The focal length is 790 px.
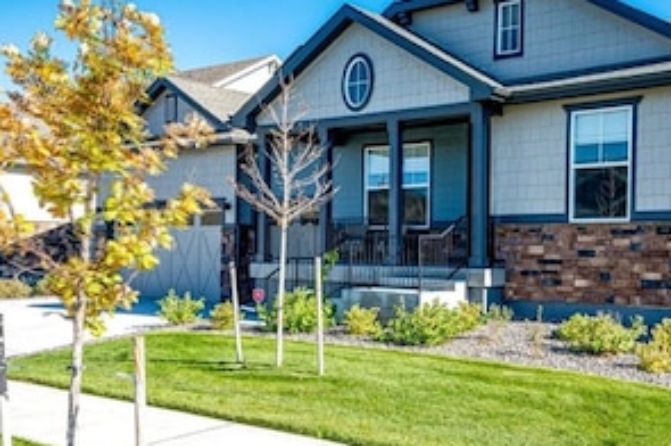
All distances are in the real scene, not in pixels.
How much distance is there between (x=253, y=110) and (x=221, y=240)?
3695 mm

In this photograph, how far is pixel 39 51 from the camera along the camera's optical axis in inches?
168

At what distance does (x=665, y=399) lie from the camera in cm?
726

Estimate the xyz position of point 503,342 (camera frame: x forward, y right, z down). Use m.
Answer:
(11.00, 2.42, 1.71)

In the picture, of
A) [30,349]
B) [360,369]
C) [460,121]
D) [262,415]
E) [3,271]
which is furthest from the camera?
[3,271]

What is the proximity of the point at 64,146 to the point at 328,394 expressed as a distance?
466 centimetres

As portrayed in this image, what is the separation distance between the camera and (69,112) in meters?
4.24

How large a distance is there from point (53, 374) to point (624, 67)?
968cm

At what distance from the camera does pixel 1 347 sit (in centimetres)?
490

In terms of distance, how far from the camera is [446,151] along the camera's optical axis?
16.0 m

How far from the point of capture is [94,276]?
4.27m

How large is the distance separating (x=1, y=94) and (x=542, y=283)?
10372mm

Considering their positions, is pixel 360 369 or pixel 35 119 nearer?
pixel 35 119

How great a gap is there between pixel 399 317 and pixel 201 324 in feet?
13.5

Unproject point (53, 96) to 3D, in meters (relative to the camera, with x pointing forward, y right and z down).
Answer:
(4.26, -1.39, -0.63)

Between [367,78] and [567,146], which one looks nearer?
[567,146]

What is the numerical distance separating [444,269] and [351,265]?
6.78ft

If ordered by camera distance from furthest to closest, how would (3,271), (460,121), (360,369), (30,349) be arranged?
(3,271), (460,121), (30,349), (360,369)

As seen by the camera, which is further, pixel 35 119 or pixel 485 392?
pixel 485 392

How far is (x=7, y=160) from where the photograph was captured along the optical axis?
4.18 metres

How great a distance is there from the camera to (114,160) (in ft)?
13.8

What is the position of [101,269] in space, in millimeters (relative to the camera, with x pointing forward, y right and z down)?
(4289, -1187, 249)

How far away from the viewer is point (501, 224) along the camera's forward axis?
13782 mm
